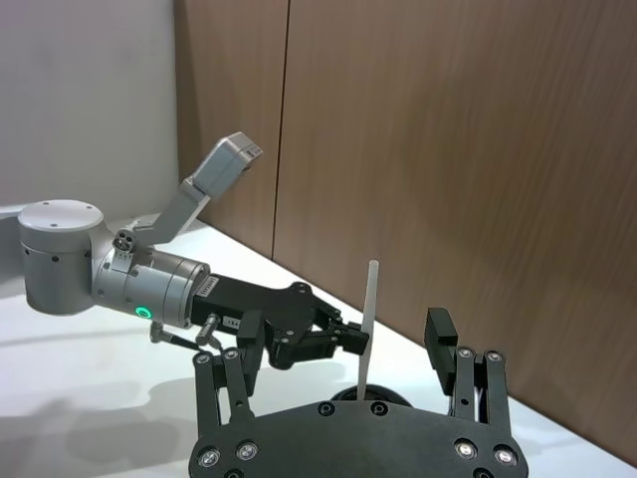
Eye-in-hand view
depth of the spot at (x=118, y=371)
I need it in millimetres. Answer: 485
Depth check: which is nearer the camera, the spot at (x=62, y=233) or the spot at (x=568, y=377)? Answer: spot at (x=62, y=233)
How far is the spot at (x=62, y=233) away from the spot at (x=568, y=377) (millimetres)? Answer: 549
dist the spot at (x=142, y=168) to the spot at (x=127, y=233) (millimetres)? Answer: 698
